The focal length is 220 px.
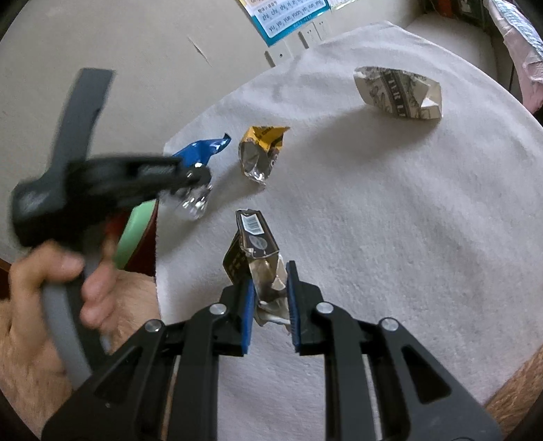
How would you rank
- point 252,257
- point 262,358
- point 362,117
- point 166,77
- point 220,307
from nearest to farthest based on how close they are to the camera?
point 220,307, point 252,257, point 262,358, point 362,117, point 166,77

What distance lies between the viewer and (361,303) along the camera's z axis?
134mm

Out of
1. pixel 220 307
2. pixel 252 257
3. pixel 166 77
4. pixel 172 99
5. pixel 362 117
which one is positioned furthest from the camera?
pixel 172 99

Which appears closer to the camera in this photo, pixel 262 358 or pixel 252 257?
pixel 252 257

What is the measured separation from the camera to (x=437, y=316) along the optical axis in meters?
0.103

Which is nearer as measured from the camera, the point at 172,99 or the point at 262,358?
the point at 262,358

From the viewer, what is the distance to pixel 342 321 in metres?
0.070

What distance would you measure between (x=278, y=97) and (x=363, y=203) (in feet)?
0.664

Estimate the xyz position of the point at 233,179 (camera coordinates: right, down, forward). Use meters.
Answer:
(-0.043, -0.046, 0.238)

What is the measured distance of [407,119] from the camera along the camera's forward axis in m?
0.167

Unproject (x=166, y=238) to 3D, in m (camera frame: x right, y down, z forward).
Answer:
(-0.134, 0.023, 0.251)

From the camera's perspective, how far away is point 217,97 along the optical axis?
1.711 ft

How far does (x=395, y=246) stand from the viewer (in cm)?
13.9

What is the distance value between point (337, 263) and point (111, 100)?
0.561 metres

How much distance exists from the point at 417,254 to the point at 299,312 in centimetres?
10.7

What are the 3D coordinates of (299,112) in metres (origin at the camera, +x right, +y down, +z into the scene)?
(0.034, -0.131, 0.237)

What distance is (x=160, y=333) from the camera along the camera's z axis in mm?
62

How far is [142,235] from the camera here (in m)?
0.253

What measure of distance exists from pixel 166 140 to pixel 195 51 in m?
0.257

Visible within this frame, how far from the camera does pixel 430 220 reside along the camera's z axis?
0.131m

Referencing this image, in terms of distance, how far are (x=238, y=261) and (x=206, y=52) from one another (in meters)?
0.573

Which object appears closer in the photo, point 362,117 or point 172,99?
point 362,117

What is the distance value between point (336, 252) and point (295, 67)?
0.301 meters
